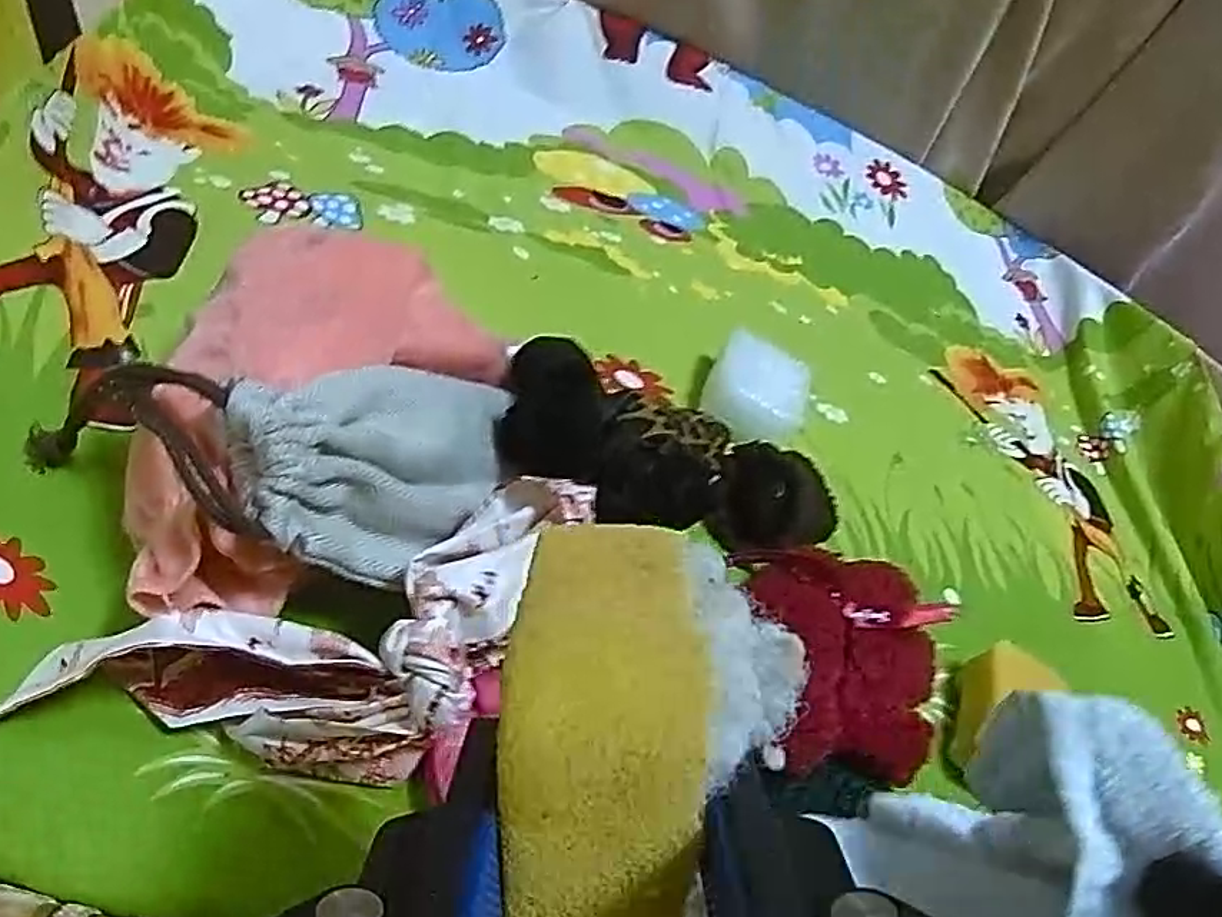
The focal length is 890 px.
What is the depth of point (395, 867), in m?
0.089
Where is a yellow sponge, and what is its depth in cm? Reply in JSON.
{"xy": [601, 746], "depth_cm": 9.3}
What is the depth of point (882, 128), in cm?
68.9
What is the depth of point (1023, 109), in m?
0.654
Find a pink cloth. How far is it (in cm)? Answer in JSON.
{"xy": [308, 299], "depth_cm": 25.4}
